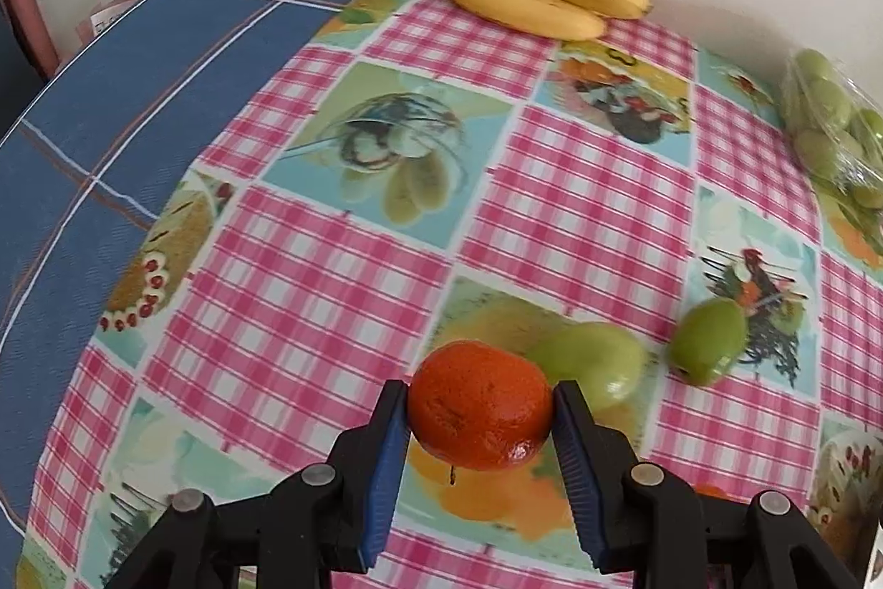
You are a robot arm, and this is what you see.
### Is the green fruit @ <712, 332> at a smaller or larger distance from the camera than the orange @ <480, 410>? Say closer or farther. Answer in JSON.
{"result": "farther"}

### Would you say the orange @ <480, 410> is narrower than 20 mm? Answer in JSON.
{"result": false}

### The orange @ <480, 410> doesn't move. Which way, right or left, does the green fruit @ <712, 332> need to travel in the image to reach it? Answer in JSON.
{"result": "left"}

